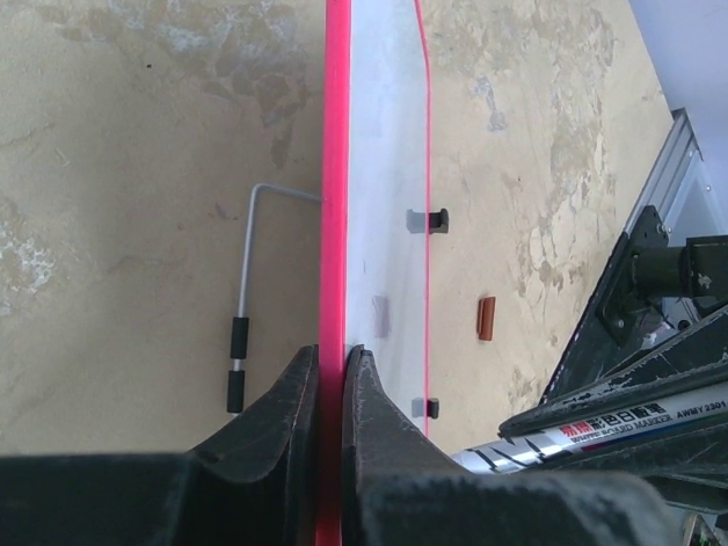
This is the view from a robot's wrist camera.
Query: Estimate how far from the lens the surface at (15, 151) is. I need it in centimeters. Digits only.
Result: 25.3
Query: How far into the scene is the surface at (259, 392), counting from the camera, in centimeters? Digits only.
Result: 33.1
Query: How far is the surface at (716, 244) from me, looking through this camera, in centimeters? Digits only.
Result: 53.3
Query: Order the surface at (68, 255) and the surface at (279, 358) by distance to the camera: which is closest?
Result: surface at (68, 255)
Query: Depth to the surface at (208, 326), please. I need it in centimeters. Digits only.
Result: 31.2
